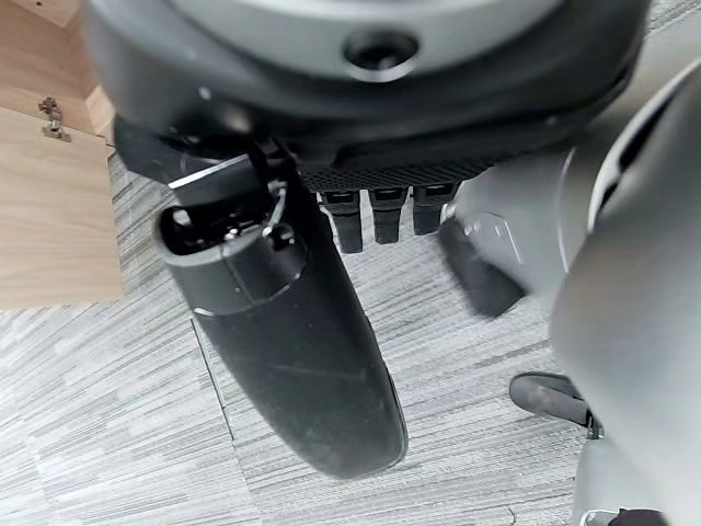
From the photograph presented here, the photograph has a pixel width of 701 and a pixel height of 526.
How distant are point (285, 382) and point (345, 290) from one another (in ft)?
0.08

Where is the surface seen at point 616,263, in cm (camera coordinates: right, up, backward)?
(7.8, 0.3, -9.6)

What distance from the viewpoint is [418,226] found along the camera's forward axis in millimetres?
155

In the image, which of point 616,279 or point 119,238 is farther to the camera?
point 119,238

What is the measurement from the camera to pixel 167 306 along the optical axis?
33.18 inches

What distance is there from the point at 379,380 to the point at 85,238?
0.93 m

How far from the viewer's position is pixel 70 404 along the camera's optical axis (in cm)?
101.4

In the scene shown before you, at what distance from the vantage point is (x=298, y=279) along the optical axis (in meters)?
0.06

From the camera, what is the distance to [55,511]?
1068 millimetres

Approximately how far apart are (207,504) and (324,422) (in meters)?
0.95

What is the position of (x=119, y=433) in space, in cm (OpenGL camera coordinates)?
(-64.0, -44.7, -92.7)

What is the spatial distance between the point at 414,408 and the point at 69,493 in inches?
46.46

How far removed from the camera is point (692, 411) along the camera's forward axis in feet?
0.22

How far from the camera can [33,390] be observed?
1097 mm

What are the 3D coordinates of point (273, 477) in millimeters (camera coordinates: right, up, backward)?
(-165, -447, -727)

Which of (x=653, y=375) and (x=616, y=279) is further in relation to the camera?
(x=616, y=279)

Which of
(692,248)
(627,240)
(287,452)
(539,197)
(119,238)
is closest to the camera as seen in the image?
(692,248)

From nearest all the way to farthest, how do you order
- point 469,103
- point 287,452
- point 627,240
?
point 469,103 → point 627,240 → point 287,452

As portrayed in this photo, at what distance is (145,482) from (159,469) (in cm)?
7.7

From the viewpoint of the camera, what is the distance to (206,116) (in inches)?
1.78

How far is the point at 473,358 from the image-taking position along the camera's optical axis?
1.829 feet

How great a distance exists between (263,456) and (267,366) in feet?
2.59

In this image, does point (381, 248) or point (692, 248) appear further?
point (381, 248)
